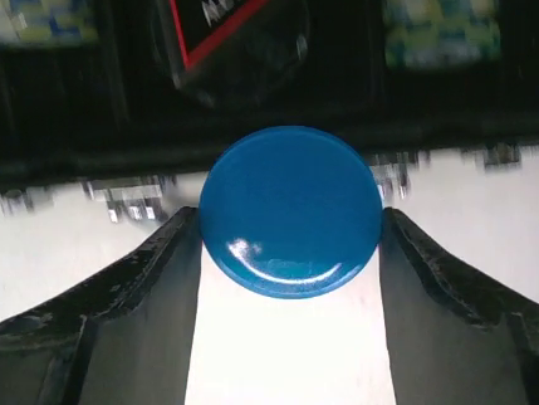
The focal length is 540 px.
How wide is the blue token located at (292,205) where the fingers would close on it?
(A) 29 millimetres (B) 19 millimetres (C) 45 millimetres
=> C
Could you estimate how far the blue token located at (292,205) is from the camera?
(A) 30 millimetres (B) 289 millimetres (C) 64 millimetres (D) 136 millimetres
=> D
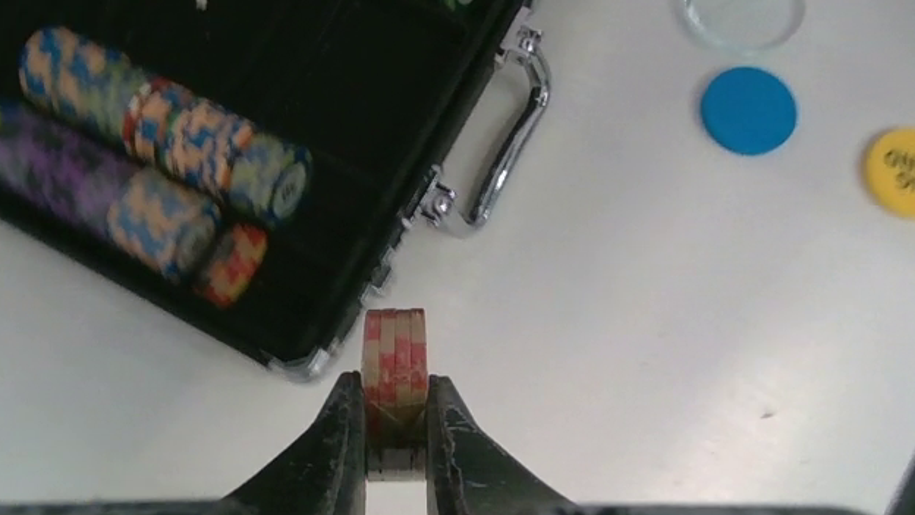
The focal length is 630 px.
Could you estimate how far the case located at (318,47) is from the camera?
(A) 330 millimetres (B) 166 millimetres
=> A
